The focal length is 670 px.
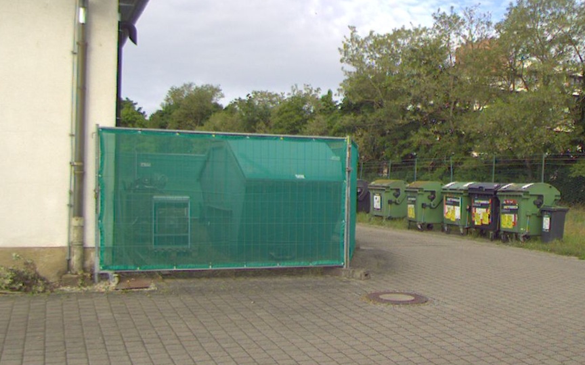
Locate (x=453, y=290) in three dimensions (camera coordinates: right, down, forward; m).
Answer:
(2.09, 1.35, 8.42)

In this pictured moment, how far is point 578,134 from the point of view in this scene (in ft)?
118

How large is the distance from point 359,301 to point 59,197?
4.09m

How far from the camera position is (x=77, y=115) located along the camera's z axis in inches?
348

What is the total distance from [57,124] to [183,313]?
332cm

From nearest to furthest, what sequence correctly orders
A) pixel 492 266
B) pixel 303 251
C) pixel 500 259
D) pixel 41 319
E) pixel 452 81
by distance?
pixel 41 319
pixel 303 251
pixel 492 266
pixel 500 259
pixel 452 81

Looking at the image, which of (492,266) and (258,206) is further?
(492,266)

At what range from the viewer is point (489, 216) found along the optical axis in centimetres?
1661

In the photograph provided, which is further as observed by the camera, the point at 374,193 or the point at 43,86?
the point at 374,193

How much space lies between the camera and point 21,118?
28.4 ft

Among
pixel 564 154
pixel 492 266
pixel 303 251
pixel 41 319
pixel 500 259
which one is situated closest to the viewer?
pixel 41 319

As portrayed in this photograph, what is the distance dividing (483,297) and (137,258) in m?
5.41

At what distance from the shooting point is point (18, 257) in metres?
8.44

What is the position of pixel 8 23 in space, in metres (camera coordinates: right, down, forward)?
(-3.45, -1.87, 8.61)

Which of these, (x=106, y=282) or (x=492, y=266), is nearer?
(x=106, y=282)

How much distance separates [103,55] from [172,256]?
3330mm

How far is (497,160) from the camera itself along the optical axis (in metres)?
45.7

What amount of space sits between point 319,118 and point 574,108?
37.8 meters

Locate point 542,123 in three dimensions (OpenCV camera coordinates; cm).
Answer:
(1383, -314, 3580)

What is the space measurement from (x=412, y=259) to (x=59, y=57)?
6.17 meters

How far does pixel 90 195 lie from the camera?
8914 mm

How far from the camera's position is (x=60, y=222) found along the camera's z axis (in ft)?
29.0

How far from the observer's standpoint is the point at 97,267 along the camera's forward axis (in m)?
8.90
